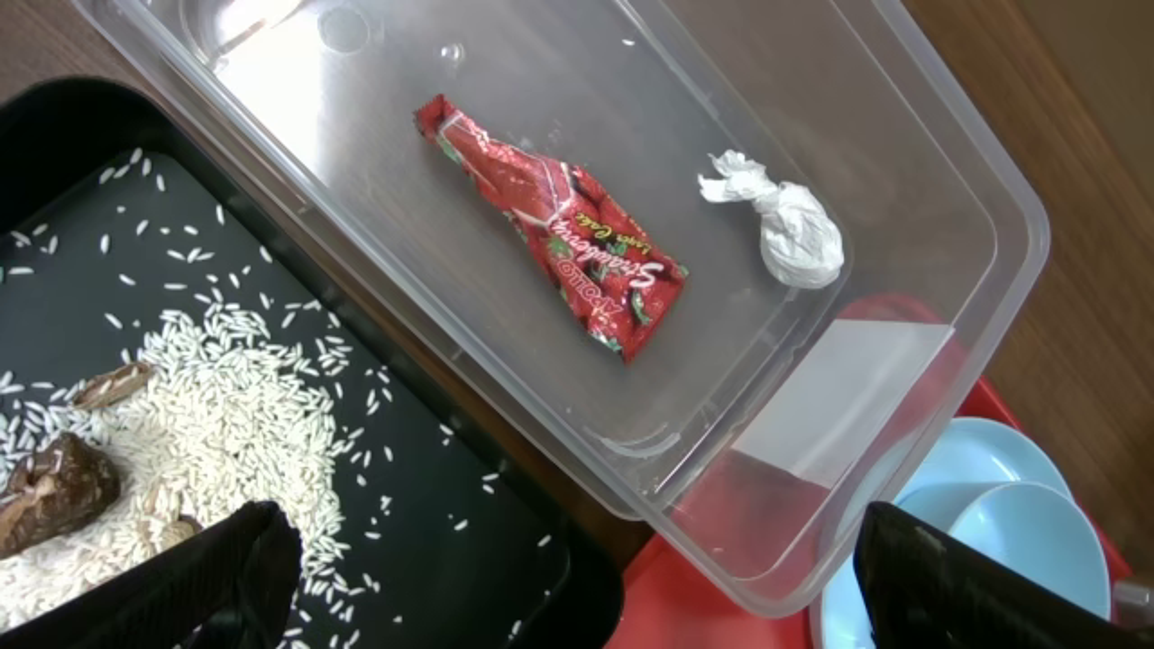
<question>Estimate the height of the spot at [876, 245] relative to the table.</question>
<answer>Approx. 30 mm.</answer>
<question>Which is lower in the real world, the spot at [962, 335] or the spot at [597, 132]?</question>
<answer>The spot at [597, 132].</answer>
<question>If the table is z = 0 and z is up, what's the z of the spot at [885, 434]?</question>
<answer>Approx. 92 mm.</answer>
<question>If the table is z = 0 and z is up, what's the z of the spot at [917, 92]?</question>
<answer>Approx. 93 mm.</answer>
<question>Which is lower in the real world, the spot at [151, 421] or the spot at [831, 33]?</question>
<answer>The spot at [151, 421].</answer>
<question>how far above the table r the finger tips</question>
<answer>Approx. 161 mm.</answer>
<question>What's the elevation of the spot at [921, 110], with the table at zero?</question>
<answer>Approx. 91 mm.</answer>
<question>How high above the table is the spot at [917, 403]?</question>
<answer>Approx. 96 mm.</answer>
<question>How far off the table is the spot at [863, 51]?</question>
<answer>Approx. 85 mm.</answer>
